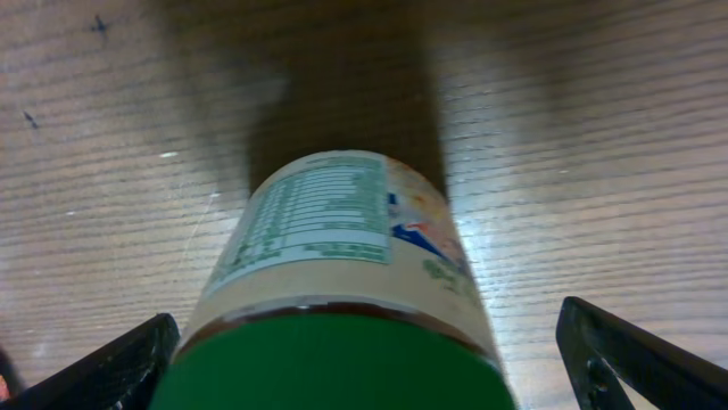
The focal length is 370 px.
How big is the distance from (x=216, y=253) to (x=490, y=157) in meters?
0.097

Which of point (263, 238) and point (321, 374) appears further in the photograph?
point (263, 238)

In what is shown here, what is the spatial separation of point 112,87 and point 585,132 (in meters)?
0.133

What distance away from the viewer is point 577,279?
13.3cm

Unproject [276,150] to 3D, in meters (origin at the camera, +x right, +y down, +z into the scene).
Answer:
(-0.025, -0.016, 0.109)

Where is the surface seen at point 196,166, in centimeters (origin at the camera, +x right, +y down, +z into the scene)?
(-5.0, -1.1, 11.3)

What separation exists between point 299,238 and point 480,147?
63 mm

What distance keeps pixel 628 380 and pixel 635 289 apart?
8.2 centimetres

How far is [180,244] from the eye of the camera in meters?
0.129

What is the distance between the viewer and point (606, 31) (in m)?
0.090

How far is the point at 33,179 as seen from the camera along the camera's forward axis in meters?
0.116

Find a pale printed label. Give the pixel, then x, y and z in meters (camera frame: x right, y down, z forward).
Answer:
[340,284], at (-0.003, 0.013, 0.061)

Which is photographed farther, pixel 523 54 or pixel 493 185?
pixel 493 185

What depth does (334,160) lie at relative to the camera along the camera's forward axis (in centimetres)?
10.0

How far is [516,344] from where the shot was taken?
0.152 m

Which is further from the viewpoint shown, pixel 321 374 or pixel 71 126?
pixel 71 126

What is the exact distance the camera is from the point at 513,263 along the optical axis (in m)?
0.129

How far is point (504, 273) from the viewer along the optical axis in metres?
0.132
